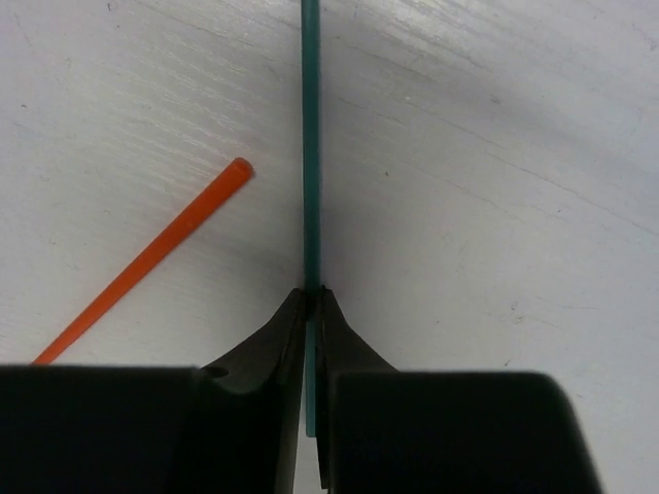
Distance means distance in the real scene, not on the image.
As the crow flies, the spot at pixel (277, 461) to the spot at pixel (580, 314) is 13.7 centimetres.
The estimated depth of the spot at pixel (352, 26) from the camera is 10.7 centimetres.
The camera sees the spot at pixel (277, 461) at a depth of 6.7 centimetres.
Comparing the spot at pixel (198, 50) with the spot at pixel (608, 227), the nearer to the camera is the spot at pixel (198, 50).
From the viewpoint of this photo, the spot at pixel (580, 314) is 15.4 centimetres away.
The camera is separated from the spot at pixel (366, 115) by 11.8 centimetres.
